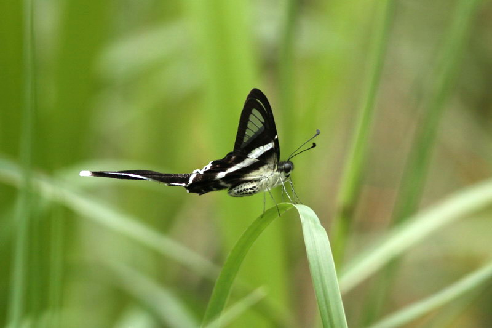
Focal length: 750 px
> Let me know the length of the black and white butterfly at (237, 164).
51 millimeters
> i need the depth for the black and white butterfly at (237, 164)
162 millimeters
